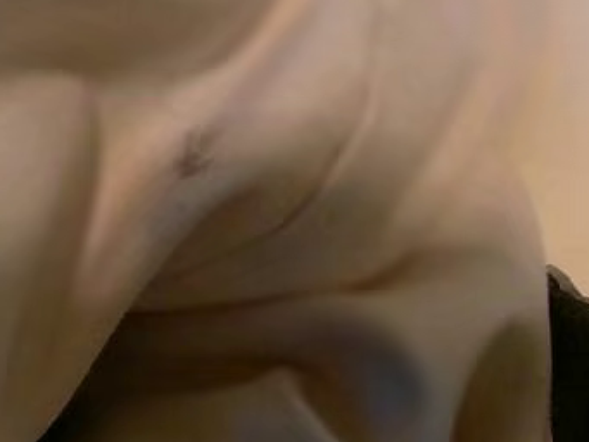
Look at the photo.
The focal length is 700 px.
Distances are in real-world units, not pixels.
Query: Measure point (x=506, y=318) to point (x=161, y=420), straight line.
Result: Approximately 4.2 cm.
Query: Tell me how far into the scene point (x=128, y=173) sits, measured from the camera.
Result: Approximately 6.1 cm.
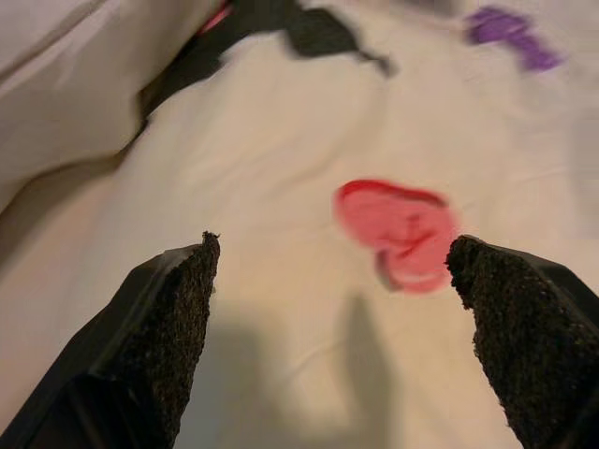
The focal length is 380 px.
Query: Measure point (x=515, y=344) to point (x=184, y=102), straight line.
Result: Approximately 21.3 cm.
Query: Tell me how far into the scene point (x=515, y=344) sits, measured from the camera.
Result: Approximately 7.8 cm.
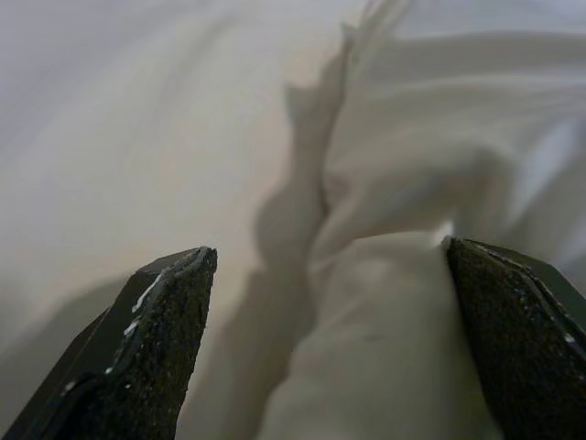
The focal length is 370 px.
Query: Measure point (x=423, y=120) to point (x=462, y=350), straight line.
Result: Approximately 7.7 cm.
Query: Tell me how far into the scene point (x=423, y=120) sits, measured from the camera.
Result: Approximately 12.8 cm.
